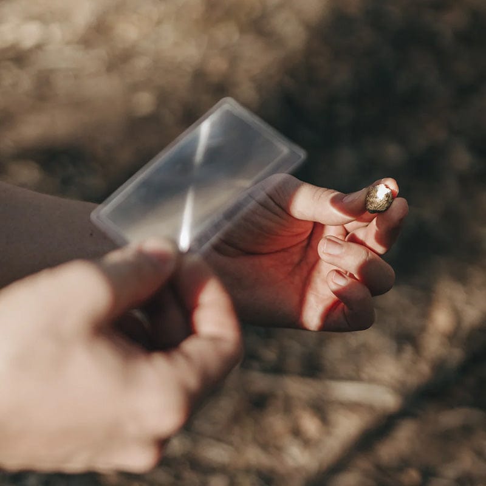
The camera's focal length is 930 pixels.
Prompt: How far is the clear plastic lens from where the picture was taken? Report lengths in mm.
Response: 370 millimetres

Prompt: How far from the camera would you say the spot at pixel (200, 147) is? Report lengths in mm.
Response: 379 millimetres

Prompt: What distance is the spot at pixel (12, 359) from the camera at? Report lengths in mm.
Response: 295 millimetres

